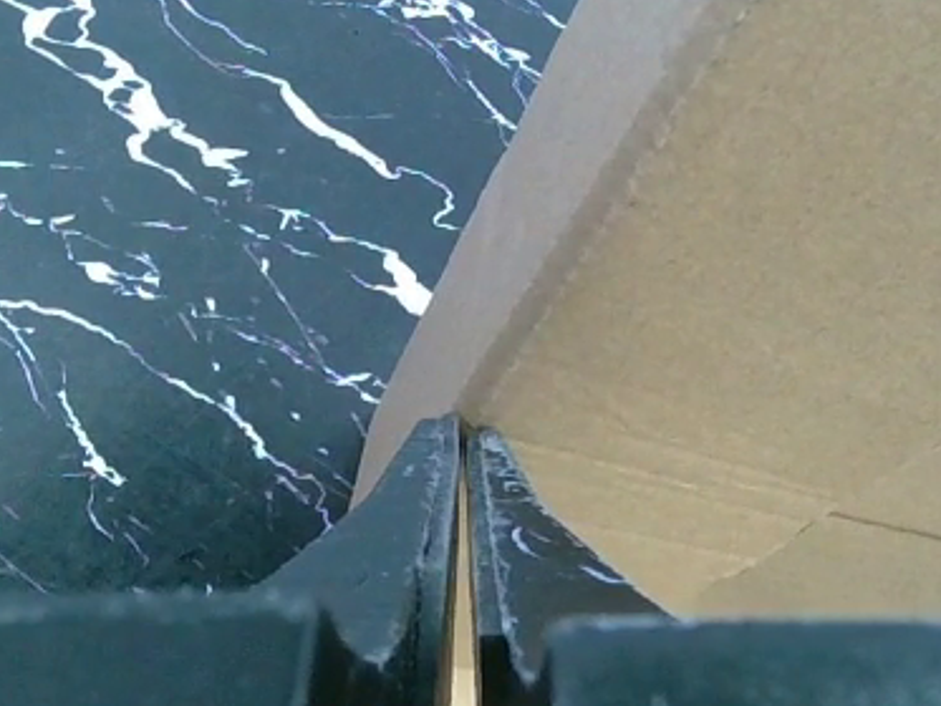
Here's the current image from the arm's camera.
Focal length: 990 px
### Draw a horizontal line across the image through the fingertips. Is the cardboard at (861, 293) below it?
no

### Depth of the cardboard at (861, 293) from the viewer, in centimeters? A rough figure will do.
12 centimetres

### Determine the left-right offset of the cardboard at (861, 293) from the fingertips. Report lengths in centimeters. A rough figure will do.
right: 5 centimetres

